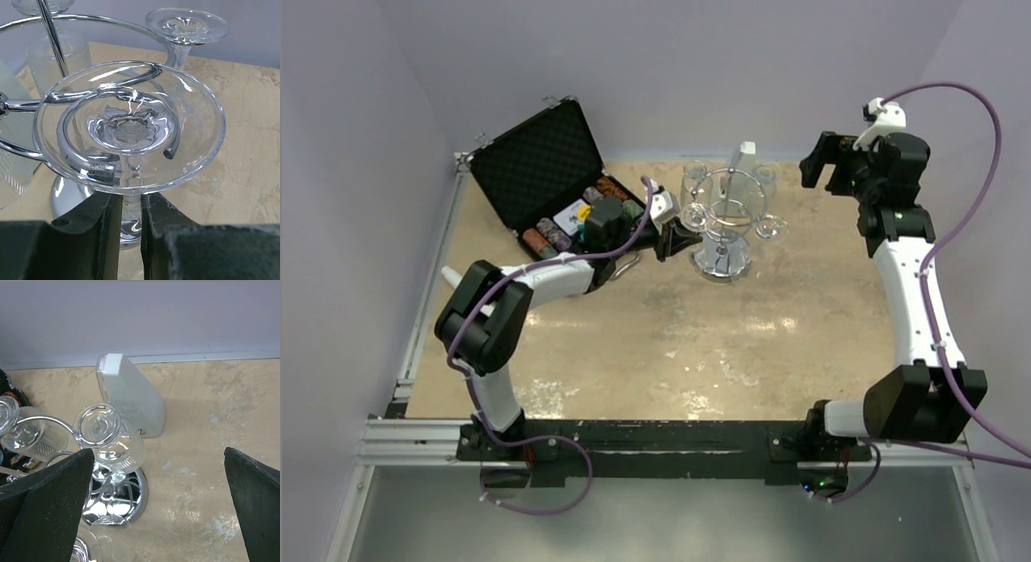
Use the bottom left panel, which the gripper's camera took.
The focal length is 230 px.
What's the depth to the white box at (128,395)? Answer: 0.363 meters
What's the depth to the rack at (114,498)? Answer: 0.438 meters
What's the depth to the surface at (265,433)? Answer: 0.429 meters
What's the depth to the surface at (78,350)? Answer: 0.616 meters
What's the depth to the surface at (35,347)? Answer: 0.630 meters
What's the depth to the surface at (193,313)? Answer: 0.460 meters
